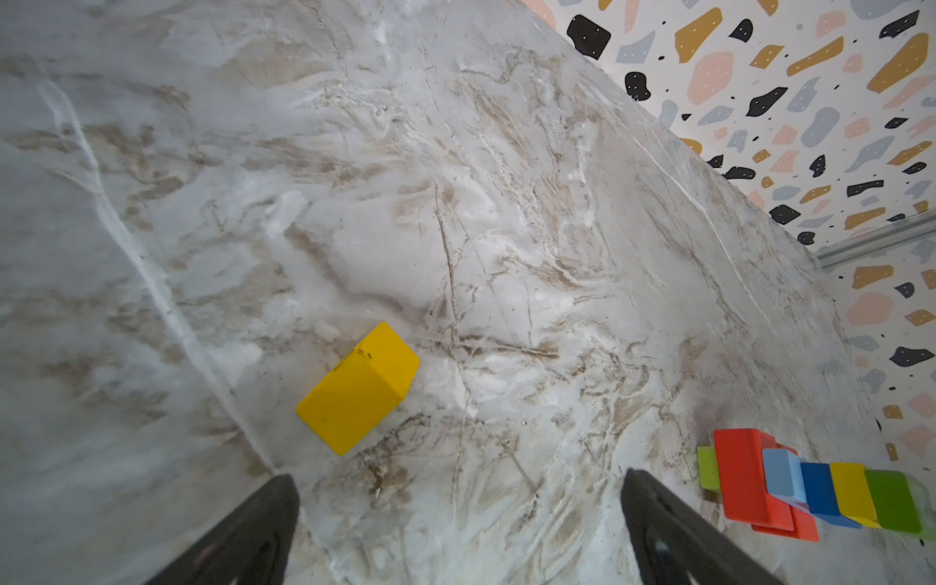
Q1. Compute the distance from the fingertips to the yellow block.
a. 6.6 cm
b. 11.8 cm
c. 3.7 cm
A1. a. 6.6 cm

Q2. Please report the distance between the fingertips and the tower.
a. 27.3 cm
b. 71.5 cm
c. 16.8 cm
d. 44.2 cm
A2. a. 27.3 cm

